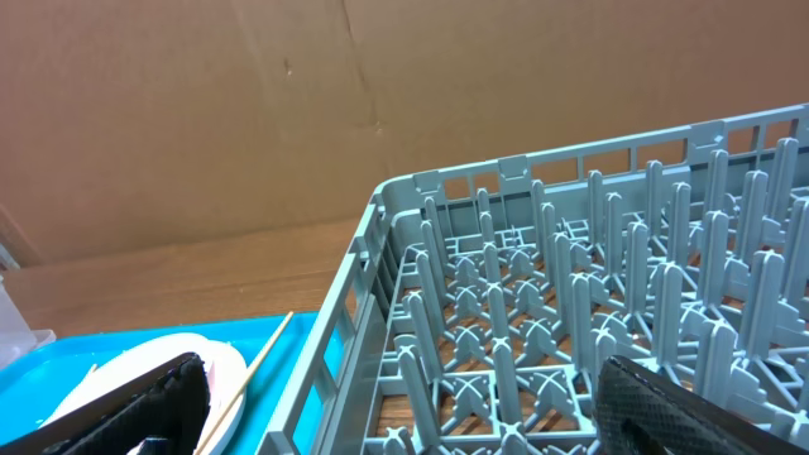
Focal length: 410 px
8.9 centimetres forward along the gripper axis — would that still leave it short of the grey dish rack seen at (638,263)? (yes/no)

yes

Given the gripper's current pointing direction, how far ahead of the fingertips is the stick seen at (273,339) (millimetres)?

224 millimetres forward.

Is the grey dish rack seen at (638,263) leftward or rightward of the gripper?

Right, I think.

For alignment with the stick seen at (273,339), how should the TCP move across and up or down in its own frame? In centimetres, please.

In the end effector's frame, pointing the fingers straight at the stick seen at (273,339) calls for a shift of 11.8 centimetres to the left and 17.8 centimetres down.

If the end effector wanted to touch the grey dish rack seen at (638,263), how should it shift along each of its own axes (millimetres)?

It's 176 millimetres to the right, 80 millimetres down and 194 millimetres forward.

